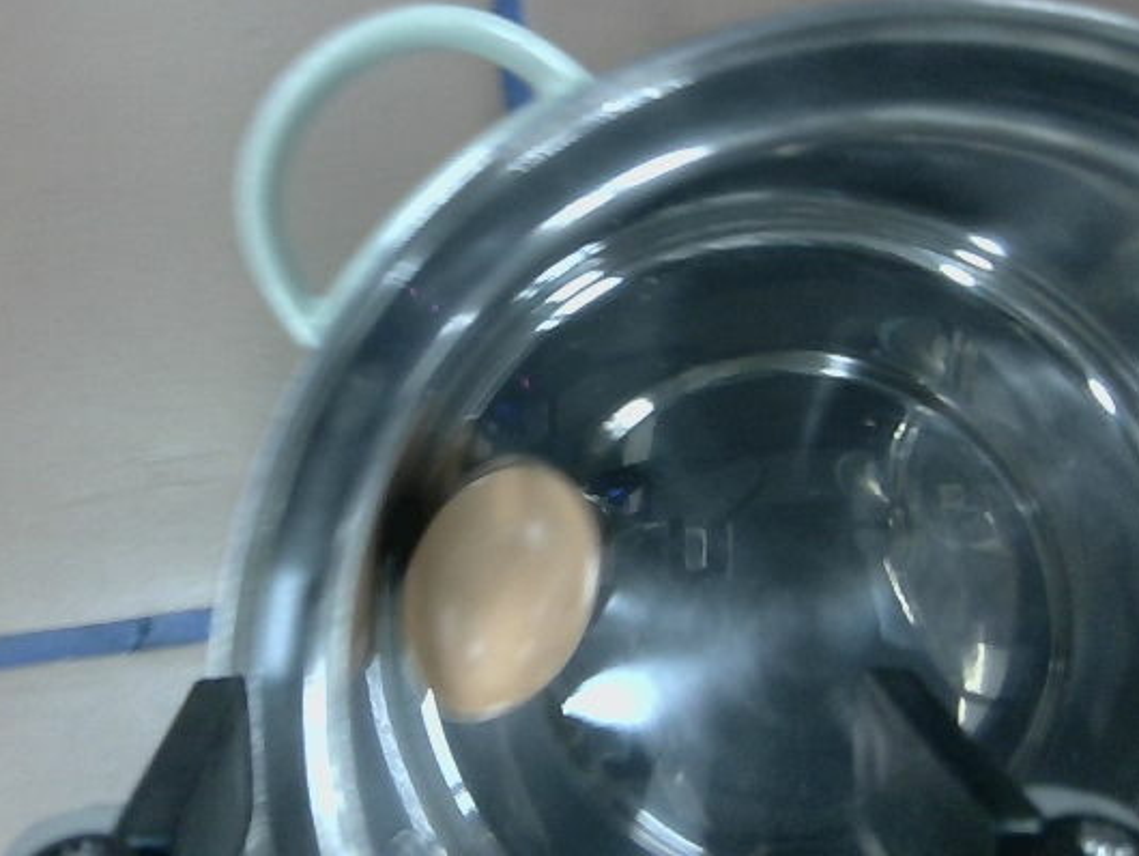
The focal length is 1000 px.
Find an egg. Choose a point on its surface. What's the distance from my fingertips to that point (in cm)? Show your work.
Where the fingertips would meet: pixel (545, 701), depth ≈ 16.0 cm
Egg: pixel (501, 575), depth ≈ 24.2 cm
Ahead = object depth − fingertip depth = 24.2 − 16.0 = 8.2 cm
Right of the fingertips ≈ -0.4 cm
Down from the fingertips ≈ -0.1 cm
Straight-line distance = √(ahead² + right² + down²) = √(8.2² + (-0.4)² + (-0.1)²) = 8.2 cm
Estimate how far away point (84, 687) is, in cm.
33.2
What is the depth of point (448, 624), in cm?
23.9
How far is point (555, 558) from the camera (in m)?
0.246
